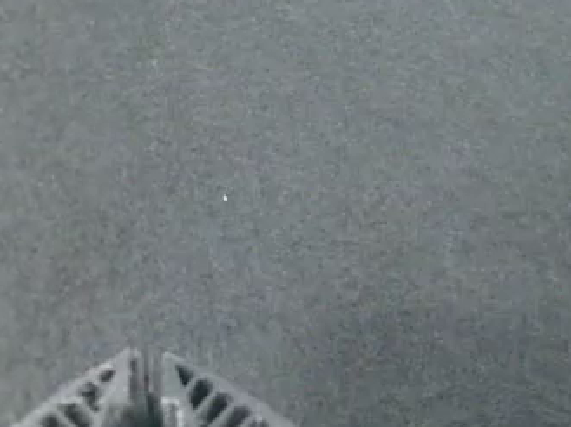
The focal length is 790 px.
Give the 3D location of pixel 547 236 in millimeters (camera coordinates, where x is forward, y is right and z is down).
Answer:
(205, 65, 6)

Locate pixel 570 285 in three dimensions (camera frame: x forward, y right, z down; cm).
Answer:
(19.9, 6.9, 1.8)

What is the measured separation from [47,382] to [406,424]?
86 mm

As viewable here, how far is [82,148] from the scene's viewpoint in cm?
21.4

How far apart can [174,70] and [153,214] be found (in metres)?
0.046

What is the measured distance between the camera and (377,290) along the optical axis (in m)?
0.197

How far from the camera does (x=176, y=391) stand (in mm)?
121

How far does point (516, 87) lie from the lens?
0.738 feet

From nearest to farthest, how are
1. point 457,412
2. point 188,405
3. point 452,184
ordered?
1. point 188,405
2. point 457,412
3. point 452,184

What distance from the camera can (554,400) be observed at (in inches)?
7.33

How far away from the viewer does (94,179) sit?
0.689 ft

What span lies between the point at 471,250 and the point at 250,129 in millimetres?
66

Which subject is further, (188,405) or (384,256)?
(384,256)

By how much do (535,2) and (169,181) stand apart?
117mm

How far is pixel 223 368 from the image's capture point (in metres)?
0.187

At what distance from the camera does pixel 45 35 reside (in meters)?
0.232

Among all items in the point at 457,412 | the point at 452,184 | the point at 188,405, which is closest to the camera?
the point at 188,405

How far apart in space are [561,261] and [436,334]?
0.037 meters

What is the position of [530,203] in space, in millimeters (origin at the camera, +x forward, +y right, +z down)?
(209, 62, -2)

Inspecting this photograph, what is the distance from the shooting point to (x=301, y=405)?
0.183 meters

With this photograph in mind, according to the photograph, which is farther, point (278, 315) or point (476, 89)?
point (476, 89)

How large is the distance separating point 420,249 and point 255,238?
0.042m
